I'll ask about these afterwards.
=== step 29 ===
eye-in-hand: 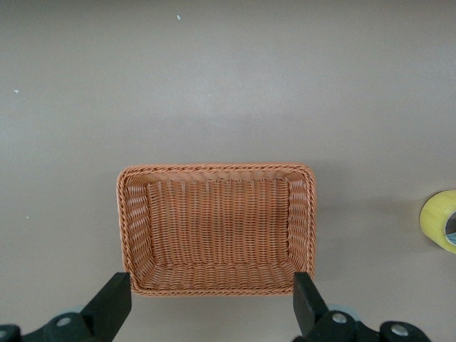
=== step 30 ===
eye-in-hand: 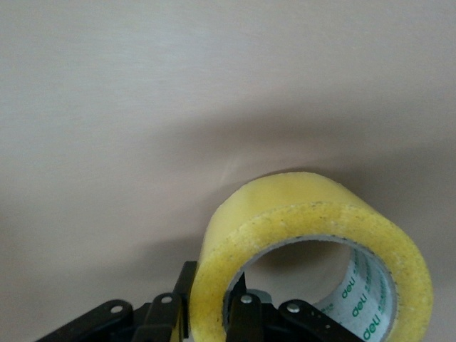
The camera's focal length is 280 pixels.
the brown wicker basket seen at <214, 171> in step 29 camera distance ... 46.9 cm
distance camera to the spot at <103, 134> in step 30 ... 16.2 cm
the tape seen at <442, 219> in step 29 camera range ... 49.0 cm
